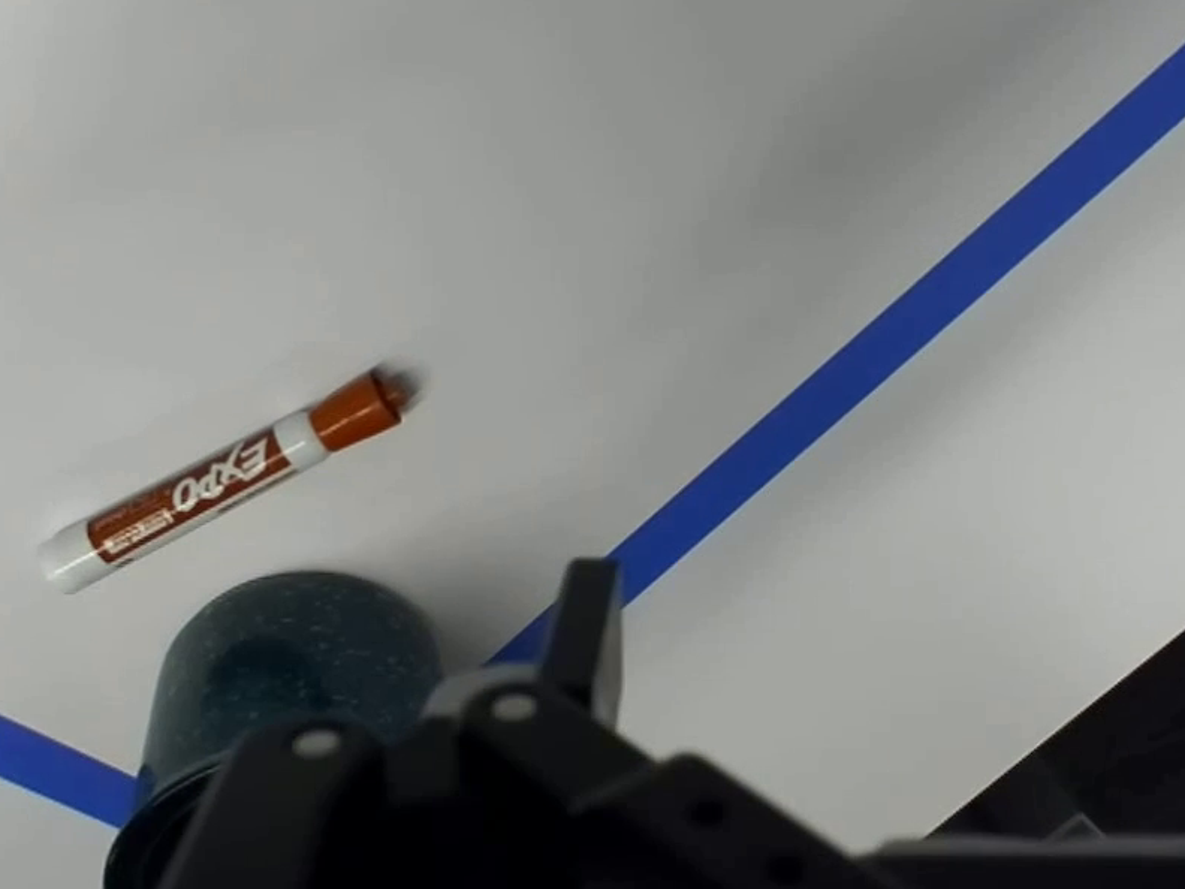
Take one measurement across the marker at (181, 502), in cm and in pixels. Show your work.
Physical span: about 12.6 cm
Opposite edges: (46, 573), (406, 386)
Span in the image = sqrt((406 - 46)^2 + (573 - 386)^2) = 406 px
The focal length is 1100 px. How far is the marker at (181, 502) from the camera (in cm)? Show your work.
Distance = focal length * physical span / span in the image = 1100 * 12.6 / 406 = 34.1 cm
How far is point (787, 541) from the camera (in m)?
0.44
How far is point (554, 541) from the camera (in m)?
0.41
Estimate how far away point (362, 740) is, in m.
0.11
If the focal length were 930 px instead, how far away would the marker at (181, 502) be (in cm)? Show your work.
Distance = focal length * physical span / span in the image = 930 * 12.6 / 406 = 28.9 cm
